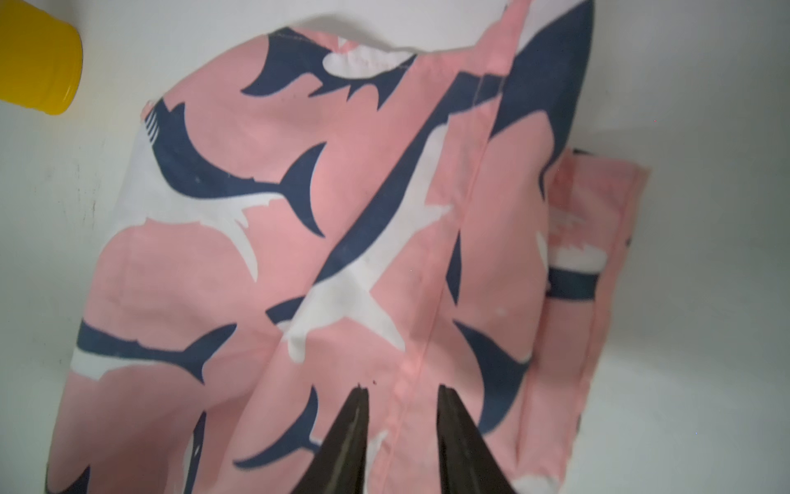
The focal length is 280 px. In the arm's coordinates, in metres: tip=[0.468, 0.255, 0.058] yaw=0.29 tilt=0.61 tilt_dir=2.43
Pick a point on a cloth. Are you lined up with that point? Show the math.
Cloth: pixel (366, 227)
Where the gripper would land if it went straight down: (422, 367)
Error right in the image ~ -0.028 m
Error up in the image ~ 0.060 m
Image right, in the arm's axes = (cos(yaw), sin(yaw)) = (cos(0.29), sin(0.29)) = (0.958, 0.286)
Image up, in the arm's axes = (-sin(yaw), cos(yaw)) = (-0.286, 0.958)
Move = error right * image right + error up * image up = -0.028 * (0.958, 0.286) + 0.060 * (-0.286, 0.958) = (-0.044, 0.049) m
Goal = tip + move = (0.468, 0.255) + (-0.044, 0.049) = (0.424, 0.304) m
Length of the move = sqrt((-0.044)**2 + 0.049**2) = 0.066 m
Lined up (within 0.02 m)? 0.066 >= 0.02, so no
